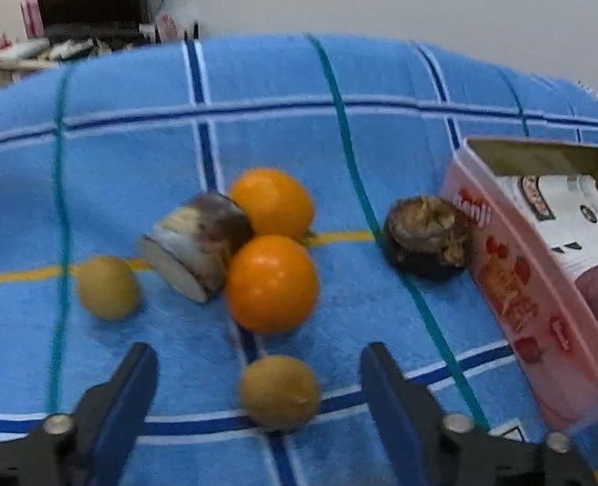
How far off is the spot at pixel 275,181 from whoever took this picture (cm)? Maybe 16.4 centimetres.
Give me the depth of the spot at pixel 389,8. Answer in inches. It's about 40.9 inches away.
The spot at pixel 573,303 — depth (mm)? The depth is 117 millimetres.
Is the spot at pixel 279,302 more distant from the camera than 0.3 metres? no
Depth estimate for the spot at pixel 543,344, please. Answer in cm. Maybe 13.1 centimetres.
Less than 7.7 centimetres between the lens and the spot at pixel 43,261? no
